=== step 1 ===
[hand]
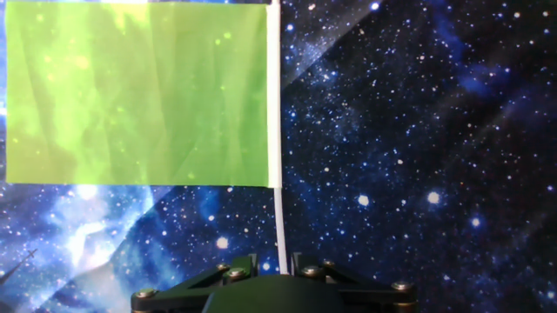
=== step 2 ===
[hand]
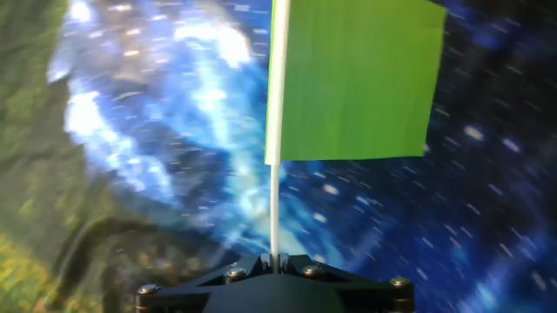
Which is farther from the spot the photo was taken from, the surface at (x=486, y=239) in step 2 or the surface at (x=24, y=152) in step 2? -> the surface at (x=24, y=152) in step 2
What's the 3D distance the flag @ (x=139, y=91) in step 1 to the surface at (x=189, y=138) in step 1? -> 5.1 centimetres
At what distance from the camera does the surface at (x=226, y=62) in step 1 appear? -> 30.0 centimetres
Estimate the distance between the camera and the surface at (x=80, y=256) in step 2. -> 57.8 centimetres
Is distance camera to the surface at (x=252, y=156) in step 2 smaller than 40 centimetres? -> no
